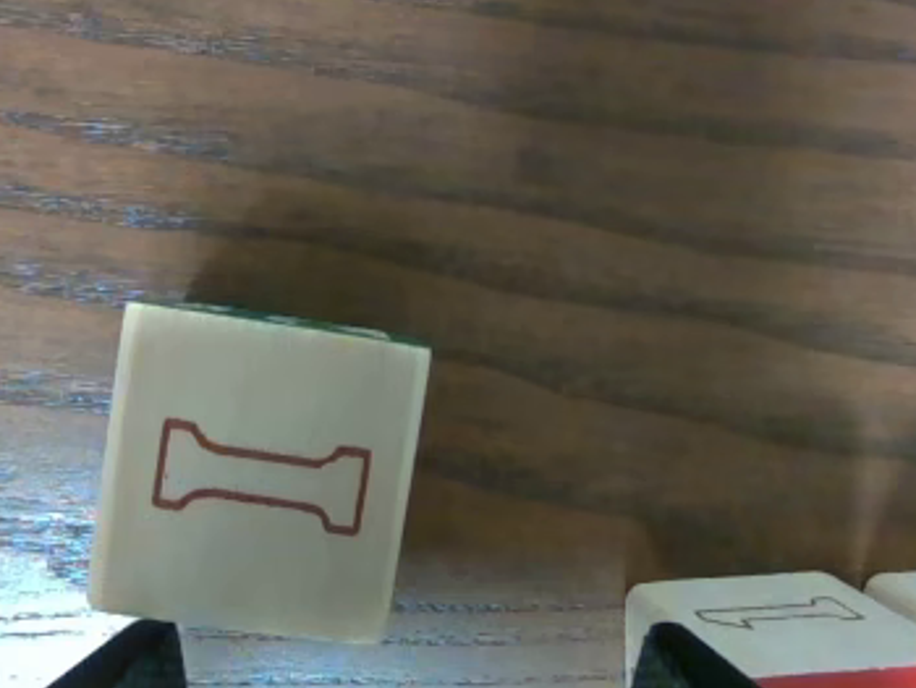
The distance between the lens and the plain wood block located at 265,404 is 3.1 inches.
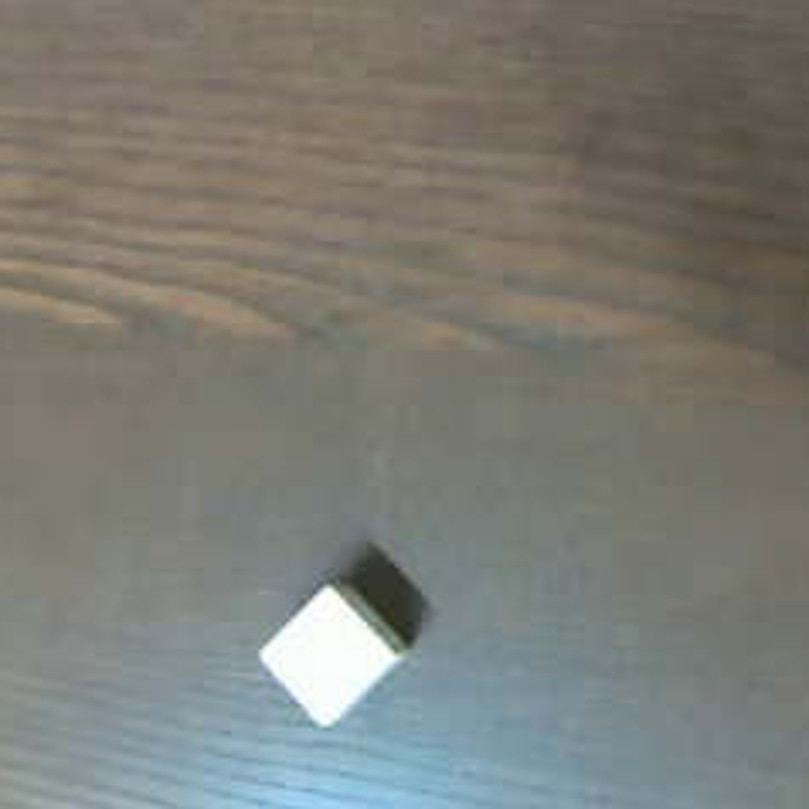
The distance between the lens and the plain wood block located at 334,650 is 12.9 inches.
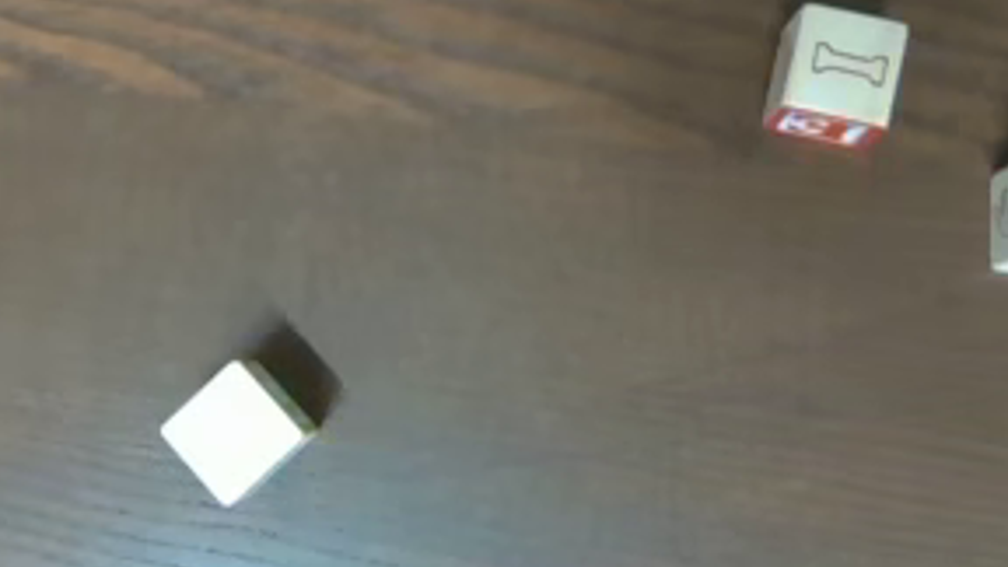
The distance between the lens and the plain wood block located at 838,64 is 12.4 inches.
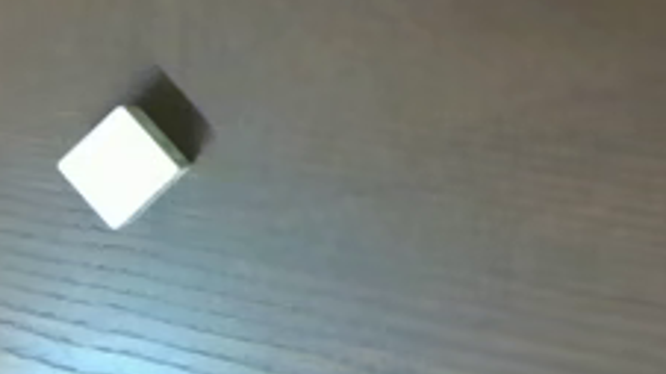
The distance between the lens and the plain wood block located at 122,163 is 12.6 inches.
